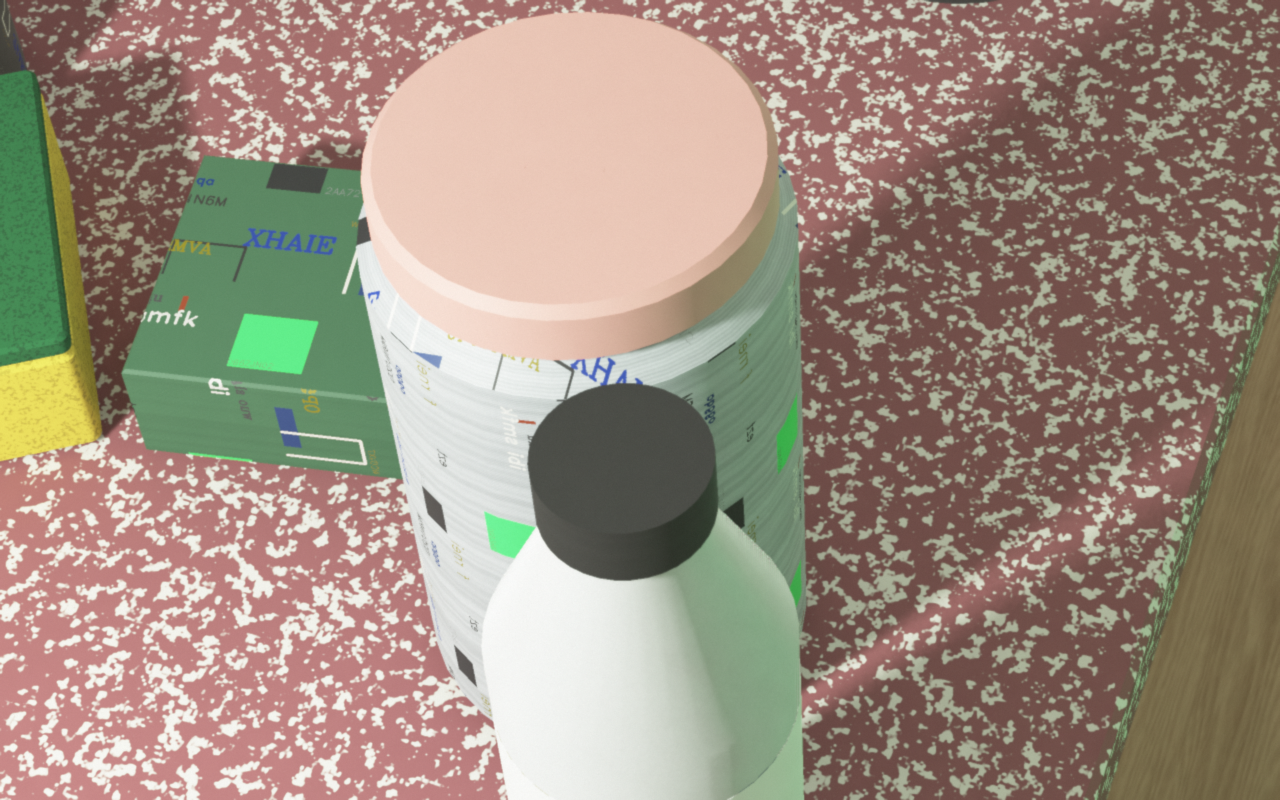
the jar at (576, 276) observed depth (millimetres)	494
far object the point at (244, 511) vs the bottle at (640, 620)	point at (244, 511)
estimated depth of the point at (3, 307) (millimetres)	644
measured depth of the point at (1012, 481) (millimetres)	646
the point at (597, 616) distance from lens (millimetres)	456
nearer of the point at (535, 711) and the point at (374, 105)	point at (535, 711)
